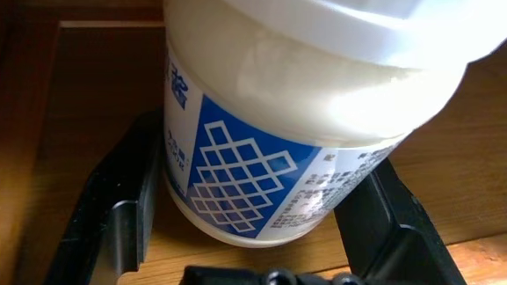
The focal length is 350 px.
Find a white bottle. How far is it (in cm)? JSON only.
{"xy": [312, 109], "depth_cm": 5.4}
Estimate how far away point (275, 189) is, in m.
0.069
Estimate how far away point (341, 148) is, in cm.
5.9
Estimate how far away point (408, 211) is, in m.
0.072
